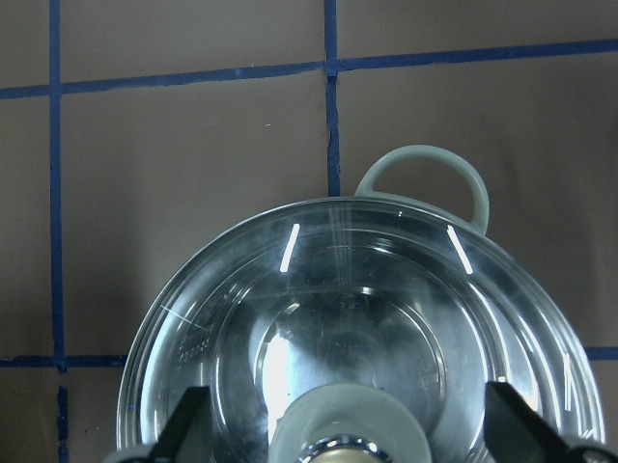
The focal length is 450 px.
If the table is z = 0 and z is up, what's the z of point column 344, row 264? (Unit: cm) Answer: It's 5.9 centimetres up.
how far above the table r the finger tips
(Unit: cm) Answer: I'd estimate 20.0 centimetres.
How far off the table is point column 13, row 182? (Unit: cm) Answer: Its height is 0.0 centimetres.
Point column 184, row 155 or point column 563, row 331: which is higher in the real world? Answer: Point column 563, row 331 is higher.
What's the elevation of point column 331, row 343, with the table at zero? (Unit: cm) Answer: Its height is 4.1 centimetres.
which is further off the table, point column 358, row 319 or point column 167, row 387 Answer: Point column 167, row 387 is higher.
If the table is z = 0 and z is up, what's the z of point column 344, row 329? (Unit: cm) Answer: Its height is 4.2 centimetres.
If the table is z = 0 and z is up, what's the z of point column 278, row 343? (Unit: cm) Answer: It's 4.2 centimetres up.
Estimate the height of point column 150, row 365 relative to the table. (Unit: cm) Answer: Its height is 12.5 centimetres.
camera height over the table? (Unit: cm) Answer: It's 36.2 centimetres up.
